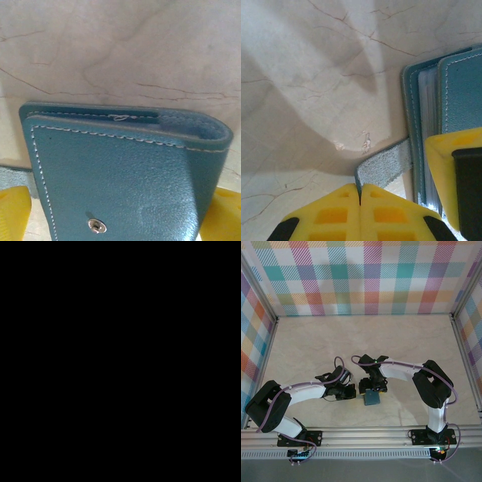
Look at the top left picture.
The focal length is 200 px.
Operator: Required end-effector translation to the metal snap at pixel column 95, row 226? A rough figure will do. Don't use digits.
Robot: Left by one centimetre / down by one centimetre / back by one centimetre
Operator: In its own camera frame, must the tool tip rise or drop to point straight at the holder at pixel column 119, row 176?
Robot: Up
